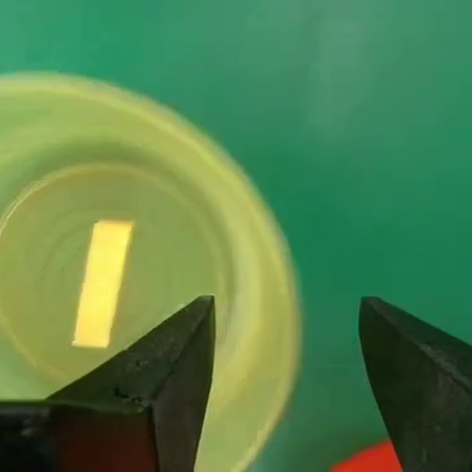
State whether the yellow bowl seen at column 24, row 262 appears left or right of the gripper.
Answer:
left
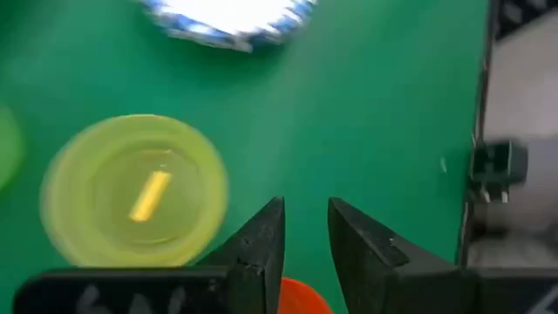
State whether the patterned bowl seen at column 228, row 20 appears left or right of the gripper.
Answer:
left
